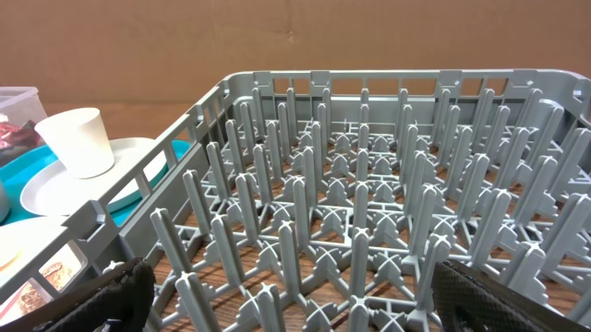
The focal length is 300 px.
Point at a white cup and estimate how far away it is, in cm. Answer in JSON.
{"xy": [72, 133], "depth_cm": 39.1}
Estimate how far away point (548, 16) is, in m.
0.460
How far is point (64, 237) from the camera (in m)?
0.215
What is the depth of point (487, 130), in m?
0.421
